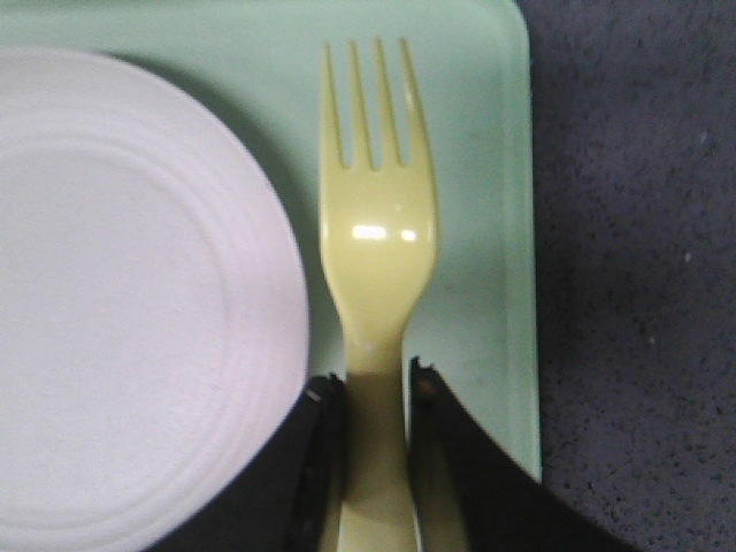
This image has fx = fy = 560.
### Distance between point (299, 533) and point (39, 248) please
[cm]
21.9 centimetres

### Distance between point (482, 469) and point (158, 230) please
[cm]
19.3 centimetres

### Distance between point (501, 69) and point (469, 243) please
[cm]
7.2 centimetres

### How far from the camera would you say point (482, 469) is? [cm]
7.8 centimetres

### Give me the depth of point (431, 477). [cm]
8.8 centimetres

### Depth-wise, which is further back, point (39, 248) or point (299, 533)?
point (39, 248)

